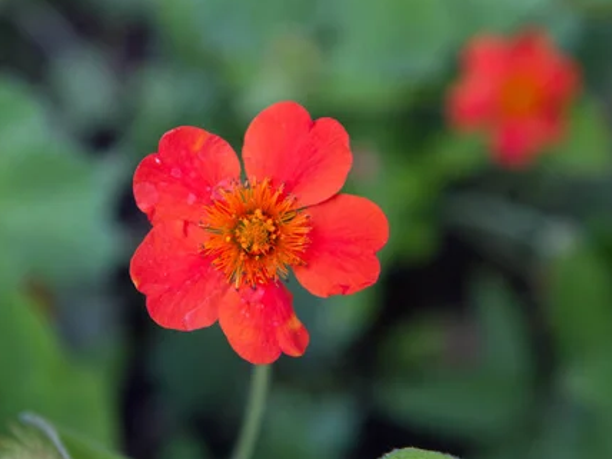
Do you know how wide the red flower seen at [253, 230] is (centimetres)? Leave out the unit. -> 3.0
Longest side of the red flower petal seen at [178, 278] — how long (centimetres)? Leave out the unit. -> 1.3
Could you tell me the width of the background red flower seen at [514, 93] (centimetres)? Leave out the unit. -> 2.9
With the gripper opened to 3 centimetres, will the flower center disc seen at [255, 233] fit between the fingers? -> Yes
